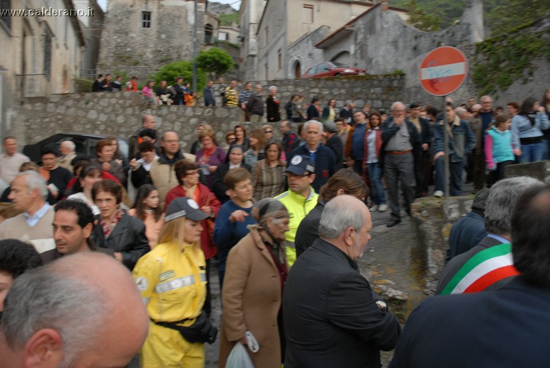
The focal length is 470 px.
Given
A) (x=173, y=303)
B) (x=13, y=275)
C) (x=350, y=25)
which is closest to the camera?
(x=13, y=275)

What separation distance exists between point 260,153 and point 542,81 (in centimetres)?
920

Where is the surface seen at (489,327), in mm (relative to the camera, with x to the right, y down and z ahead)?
(654, 438, 1449)

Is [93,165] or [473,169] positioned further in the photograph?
[473,169]

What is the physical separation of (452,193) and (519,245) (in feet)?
23.5

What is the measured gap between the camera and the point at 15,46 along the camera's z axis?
567 inches

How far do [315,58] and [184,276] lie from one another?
27280mm

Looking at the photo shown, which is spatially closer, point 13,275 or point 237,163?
point 13,275

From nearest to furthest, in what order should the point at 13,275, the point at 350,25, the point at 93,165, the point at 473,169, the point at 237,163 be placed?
the point at 13,275
the point at 93,165
the point at 237,163
the point at 473,169
the point at 350,25

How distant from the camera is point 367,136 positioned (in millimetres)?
8492

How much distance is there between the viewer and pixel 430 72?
244 inches

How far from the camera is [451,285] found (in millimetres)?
2531

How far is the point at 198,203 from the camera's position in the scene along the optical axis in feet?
18.1

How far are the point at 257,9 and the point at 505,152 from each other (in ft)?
145

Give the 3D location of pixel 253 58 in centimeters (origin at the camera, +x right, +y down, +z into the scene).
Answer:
(-200, -1197, 4509)

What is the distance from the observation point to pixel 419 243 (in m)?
5.62

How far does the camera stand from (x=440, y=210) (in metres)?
5.48

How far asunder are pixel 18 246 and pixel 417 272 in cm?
437

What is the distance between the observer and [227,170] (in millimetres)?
6859

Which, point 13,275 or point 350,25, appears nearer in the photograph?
point 13,275

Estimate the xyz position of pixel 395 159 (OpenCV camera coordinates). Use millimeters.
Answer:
(1883, -389, 7391)

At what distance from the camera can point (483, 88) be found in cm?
1493

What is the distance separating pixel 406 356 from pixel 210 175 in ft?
19.6
